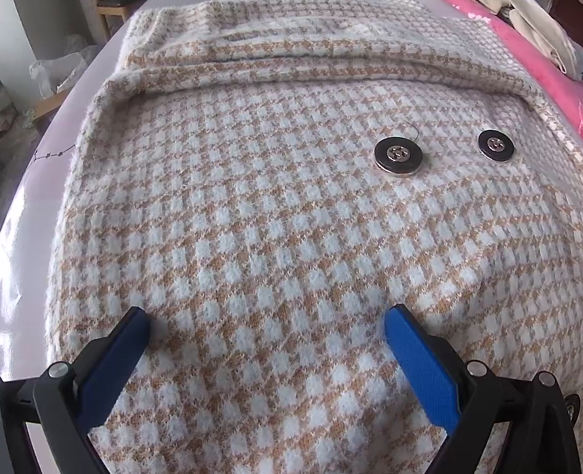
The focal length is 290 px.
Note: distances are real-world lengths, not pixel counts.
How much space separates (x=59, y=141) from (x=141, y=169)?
10.6 centimetres

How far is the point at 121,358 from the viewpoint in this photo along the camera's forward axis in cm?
8.0

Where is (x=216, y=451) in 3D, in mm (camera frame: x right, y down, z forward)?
(-25, 79, 83)

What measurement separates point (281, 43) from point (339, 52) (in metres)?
0.04

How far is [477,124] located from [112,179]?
0.23 meters

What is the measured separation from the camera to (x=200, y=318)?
10.6 centimetres

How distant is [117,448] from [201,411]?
0.04 meters

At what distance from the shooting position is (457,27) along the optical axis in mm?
269

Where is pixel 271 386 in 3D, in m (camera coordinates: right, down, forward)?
(-0.006, 0.054, 0.096)

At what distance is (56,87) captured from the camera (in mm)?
849

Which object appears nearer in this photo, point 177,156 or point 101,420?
point 101,420

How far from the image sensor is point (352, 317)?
108 millimetres

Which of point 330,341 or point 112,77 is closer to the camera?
point 330,341

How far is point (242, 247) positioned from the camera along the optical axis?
0.392 ft

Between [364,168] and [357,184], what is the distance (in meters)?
0.01

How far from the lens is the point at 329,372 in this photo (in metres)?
0.10

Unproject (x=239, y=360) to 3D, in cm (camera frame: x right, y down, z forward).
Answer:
(-1.8, 4.6, 10.0)

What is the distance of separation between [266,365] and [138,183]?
0.11 metres

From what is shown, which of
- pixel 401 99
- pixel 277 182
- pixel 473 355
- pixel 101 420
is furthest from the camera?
pixel 401 99

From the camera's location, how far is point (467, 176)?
13.7 cm

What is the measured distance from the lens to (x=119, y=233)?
11.9 cm

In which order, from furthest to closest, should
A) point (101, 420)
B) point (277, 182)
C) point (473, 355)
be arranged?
point (277, 182) > point (473, 355) > point (101, 420)

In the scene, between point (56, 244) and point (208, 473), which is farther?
point (56, 244)
